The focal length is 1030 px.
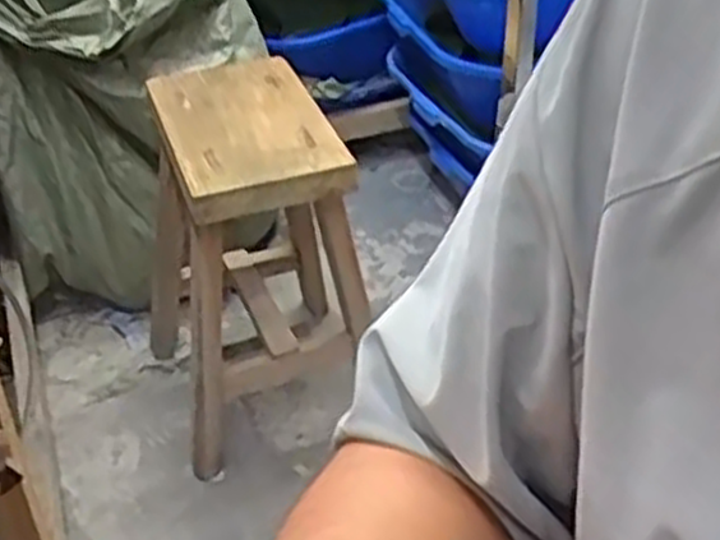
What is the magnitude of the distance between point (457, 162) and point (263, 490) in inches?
25.47

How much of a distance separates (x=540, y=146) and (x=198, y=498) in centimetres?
114.7

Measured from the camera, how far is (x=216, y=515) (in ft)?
4.366

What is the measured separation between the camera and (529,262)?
30.9 centimetres

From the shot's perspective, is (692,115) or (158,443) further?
(158,443)

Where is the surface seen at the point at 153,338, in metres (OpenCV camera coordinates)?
(-0.312, 0.104, 1.557)

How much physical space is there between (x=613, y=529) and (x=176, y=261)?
1.213 meters

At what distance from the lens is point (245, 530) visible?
1291 millimetres

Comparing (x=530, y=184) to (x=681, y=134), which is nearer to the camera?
(x=681, y=134)

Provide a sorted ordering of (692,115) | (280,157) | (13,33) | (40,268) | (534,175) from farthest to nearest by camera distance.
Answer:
(40,268)
(13,33)
(280,157)
(534,175)
(692,115)

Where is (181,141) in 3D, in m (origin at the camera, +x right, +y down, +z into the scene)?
(-0.200, -0.145, 1.154)

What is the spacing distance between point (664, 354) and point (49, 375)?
1.390 m

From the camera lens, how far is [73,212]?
5.164ft

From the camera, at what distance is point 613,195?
272mm

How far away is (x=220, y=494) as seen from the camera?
1.362 metres

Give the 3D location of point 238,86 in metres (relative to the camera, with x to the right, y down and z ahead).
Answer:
(-0.159, -0.240, 1.338)

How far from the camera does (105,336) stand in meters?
1.619

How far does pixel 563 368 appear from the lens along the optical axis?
309mm

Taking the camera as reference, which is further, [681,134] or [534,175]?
[534,175]

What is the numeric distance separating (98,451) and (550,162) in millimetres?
1236

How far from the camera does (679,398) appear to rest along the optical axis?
0.868ft

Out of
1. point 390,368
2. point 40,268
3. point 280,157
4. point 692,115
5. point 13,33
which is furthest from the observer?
point 40,268

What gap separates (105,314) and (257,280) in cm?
29.2
